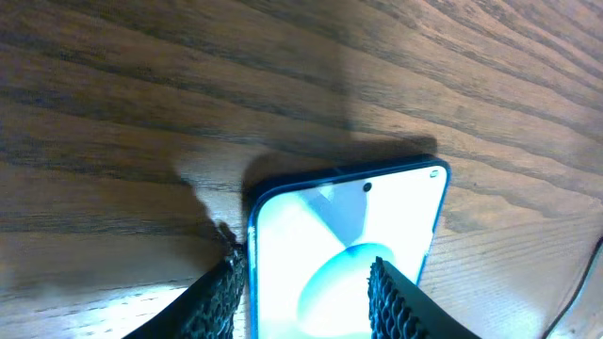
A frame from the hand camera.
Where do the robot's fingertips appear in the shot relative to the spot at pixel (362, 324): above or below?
In the shot, the robot's fingertips are above the spot at pixel (362, 324).
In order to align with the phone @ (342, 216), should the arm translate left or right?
That's right.
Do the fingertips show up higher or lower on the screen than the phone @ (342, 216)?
In the image, the fingertips appear lower than the phone @ (342, 216).
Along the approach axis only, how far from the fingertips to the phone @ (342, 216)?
0.3 inches or so.
